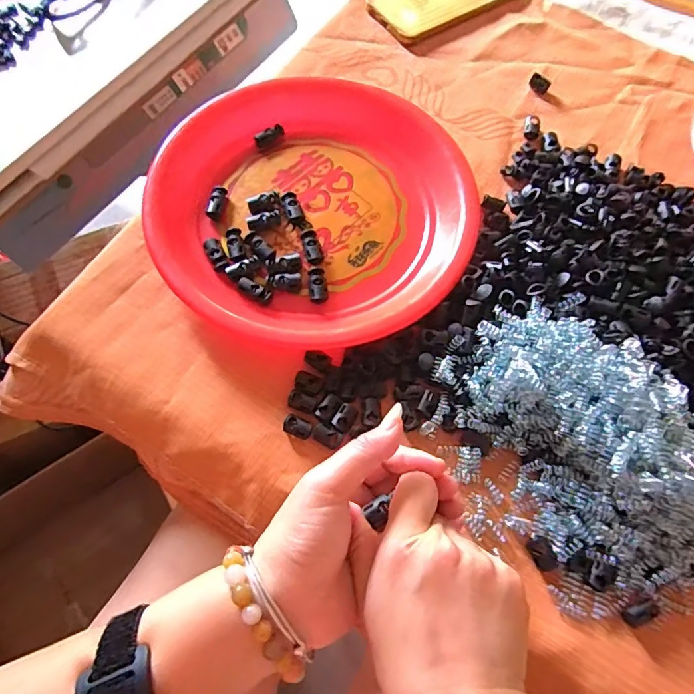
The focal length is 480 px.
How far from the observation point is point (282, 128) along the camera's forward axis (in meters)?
0.43

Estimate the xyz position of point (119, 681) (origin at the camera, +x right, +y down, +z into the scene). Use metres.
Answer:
(-0.104, 0.152, 0.209)

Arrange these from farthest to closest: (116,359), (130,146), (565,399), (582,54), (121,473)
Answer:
(121,473), (130,146), (582,54), (116,359), (565,399)

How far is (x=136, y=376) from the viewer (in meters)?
0.34

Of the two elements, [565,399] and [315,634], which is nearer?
[315,634]

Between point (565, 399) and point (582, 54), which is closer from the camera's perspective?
point (565, 399)

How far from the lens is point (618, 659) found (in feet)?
0.94

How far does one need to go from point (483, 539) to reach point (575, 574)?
2.36 inches

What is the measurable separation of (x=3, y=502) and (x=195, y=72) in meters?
0.61

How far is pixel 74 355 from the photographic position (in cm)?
34.6

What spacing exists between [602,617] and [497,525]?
3.17 inches

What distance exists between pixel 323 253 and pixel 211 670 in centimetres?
28.3

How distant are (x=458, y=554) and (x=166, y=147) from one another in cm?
37.5

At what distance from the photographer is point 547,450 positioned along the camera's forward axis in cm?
32.3

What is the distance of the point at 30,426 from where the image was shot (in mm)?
627

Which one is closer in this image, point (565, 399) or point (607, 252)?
point (565, 399)

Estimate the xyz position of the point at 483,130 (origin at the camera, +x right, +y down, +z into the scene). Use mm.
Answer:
(125, -200, 457)

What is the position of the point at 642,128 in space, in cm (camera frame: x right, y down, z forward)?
(27.6, -20.4, 46.6)

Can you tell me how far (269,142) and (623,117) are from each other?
33.4 cm

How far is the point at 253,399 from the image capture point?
1.115 ft

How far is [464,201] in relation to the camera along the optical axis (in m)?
0.40

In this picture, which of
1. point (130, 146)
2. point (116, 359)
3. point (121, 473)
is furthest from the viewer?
point (121, 473)

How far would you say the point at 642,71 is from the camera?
1.634 ft
